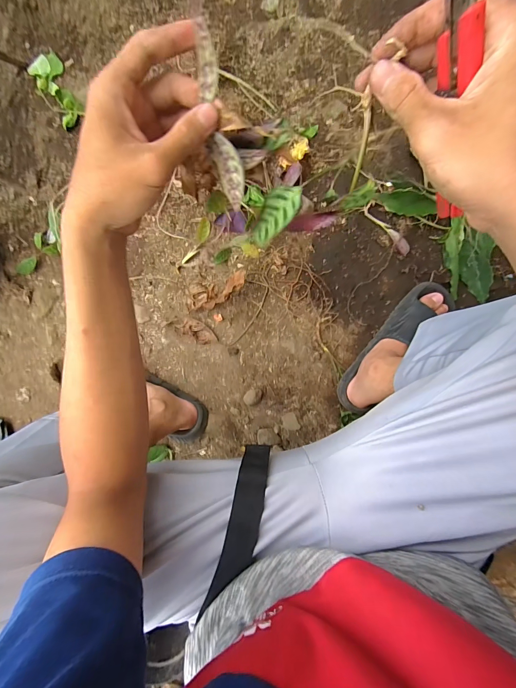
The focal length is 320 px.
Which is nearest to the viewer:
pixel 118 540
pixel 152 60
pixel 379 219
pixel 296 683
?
pixel 296 683

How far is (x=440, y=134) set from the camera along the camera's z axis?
0.18 metres

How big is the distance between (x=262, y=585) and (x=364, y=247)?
1.868ft

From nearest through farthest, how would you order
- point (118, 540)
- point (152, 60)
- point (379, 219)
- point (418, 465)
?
point (152, 60)
point (118, 540)
point (418, 465)
point (379, 219)

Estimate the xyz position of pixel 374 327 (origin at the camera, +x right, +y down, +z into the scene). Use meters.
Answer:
(0.232, -0.032, 0.641)

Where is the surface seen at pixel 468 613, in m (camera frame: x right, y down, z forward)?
(0.185, 0.237, 0.283)

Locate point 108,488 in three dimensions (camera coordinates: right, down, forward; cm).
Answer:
(-12.6, 12.2, 27.2)

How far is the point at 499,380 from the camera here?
0.27 m

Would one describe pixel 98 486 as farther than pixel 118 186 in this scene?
Yes

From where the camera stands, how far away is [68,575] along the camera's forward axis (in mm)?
209

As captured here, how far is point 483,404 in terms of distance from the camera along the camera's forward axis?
0.911ft

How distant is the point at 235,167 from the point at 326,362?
465 millimetres

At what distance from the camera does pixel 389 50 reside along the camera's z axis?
0.19 meters

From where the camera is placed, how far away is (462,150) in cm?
17.3

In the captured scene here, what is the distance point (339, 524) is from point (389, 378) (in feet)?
0.86

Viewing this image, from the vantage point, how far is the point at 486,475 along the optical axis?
0.910 ft

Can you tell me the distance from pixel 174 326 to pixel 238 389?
186 mm

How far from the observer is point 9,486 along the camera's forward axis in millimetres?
306

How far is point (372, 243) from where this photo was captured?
0.63 meters

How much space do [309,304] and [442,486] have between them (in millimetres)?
414

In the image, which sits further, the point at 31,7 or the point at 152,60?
the point at 31,7

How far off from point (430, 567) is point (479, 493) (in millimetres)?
88

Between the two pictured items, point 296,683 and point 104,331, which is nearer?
point 296,683
